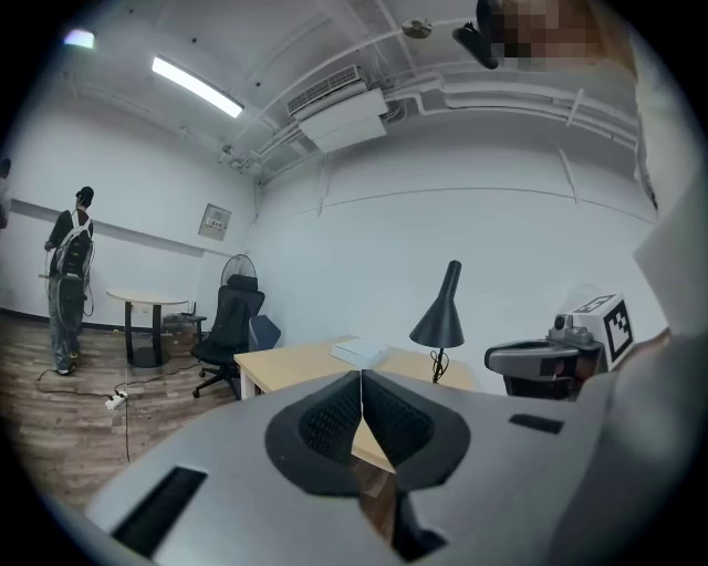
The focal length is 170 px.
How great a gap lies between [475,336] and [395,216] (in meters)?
1.184

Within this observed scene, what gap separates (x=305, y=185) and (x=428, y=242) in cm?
199.3

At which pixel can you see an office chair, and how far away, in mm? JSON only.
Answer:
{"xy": [224, 322], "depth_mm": 1322}

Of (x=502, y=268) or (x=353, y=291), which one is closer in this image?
(x=502, y=268)

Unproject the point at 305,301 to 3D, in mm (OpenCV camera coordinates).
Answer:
(-572, 197, 1839)

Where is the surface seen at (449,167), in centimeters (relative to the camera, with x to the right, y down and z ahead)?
(85.5, -107.2, 123.0)

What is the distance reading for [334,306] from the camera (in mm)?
1629

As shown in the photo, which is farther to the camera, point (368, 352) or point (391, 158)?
point (391, 158)

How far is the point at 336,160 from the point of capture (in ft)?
6.507

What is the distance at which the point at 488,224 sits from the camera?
1038 mm

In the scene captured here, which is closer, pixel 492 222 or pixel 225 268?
pixel 492 222

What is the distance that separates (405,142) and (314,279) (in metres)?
1.869

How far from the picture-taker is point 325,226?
1856mm

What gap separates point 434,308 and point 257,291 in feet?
5.964

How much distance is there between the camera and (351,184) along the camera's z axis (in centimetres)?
177.6

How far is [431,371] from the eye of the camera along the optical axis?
0.816 meters

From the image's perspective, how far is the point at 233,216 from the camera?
2.518 meters

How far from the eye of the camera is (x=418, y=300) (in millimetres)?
1243
